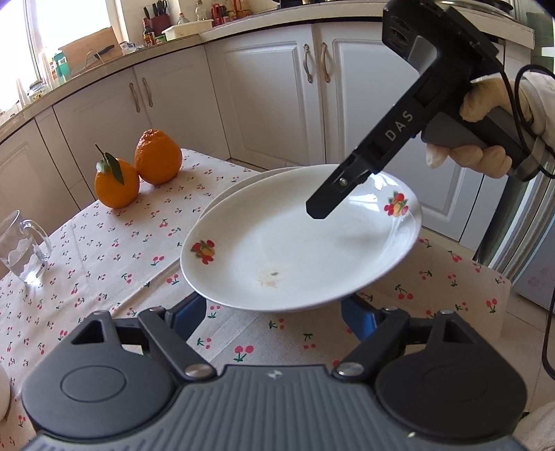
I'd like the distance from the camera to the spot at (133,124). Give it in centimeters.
~93.3 cm.
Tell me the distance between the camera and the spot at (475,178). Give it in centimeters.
~59.3 cm.
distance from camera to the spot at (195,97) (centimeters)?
~109.1 cm.
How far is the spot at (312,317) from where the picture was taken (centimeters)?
~19.5 cm.
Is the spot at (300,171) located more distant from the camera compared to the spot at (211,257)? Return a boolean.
True
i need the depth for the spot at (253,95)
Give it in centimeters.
~101.0 cm.
